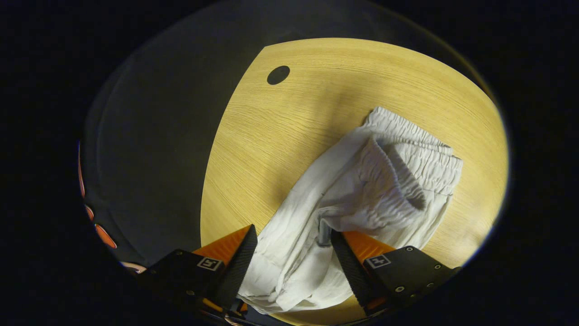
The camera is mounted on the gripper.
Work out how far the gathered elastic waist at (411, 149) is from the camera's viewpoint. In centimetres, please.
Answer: 11.2 centimetres
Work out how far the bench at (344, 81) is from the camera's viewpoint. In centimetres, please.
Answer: 17.2 centimetres
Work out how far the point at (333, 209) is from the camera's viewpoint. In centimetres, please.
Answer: 15.3 centimetres
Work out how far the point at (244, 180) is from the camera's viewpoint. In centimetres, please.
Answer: 26.5 centimetres
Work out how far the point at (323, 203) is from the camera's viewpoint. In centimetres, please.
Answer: 16.4 centimetres
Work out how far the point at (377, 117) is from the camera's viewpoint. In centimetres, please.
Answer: 13.4 centimetres
